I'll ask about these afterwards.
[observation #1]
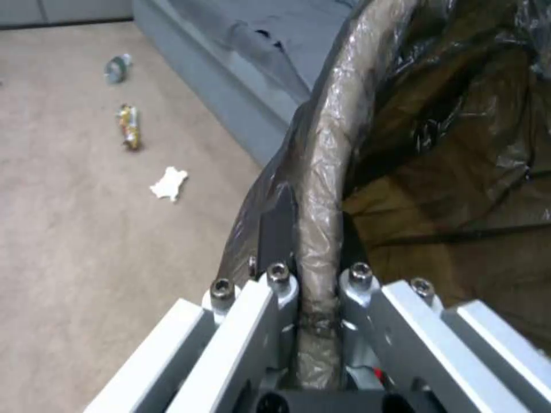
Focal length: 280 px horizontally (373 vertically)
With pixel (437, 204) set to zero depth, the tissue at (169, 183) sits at 58 centimeters.
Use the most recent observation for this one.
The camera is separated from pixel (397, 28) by 12 centimeters.
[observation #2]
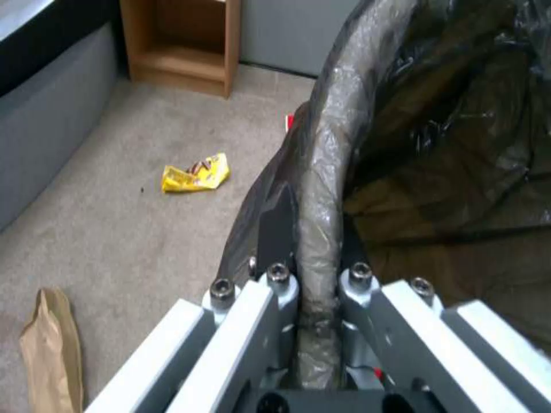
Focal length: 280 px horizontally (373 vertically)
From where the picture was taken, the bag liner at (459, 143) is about 20 centimeters away.
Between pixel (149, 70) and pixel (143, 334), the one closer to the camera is pixel (143, 334).
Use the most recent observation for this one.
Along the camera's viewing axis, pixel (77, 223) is 65 centimeters out.
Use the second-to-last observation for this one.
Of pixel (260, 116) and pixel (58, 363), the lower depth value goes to pixel (58, 363).
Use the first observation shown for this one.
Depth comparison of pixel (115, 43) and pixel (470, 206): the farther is pixel (115, 43).
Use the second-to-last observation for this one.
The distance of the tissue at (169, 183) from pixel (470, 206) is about 75 centimeters.
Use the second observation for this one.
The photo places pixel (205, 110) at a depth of 103 centimeters.
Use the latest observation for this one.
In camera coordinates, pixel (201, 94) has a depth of 109 centimeters.
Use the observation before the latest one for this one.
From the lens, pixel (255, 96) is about 80 centimeters away.
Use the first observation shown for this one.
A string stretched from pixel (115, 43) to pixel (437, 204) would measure 154 centimeters.
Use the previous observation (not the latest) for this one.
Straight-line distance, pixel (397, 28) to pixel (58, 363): 64 centimeters.
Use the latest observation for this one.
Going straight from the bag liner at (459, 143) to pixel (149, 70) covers 113 centimeters.
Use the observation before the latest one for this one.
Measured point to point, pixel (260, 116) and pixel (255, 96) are 4 centimeters apart.
